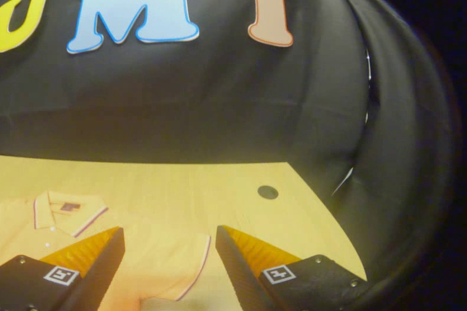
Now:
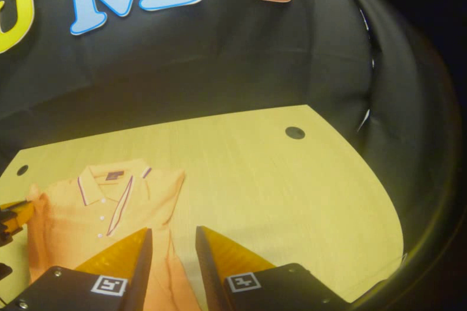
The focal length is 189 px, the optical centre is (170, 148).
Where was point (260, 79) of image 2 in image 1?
[242, 130]
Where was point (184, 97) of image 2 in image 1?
[159, 139]
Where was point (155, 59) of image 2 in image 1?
[138, 95]
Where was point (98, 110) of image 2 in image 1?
[72, 136]
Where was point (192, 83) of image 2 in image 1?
[171, 126]
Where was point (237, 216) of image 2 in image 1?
[184, 274]
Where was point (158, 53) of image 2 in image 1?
[142, 89]
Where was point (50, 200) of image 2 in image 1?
[4, 214]
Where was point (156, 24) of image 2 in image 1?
[147, 57]
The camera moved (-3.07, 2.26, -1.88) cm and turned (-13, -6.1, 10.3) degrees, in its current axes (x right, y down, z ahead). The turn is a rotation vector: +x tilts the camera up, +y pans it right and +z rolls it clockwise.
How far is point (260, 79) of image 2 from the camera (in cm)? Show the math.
Match in image 1: (242, 130)
Lens distortion: too large to triangulate
Estimated depth ~ 48.5 cm
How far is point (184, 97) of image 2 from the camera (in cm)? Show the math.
Match in image 1: (159, 139)
Lens distortion: too large to triangulate
Estimated depth ~ 52.9 cm
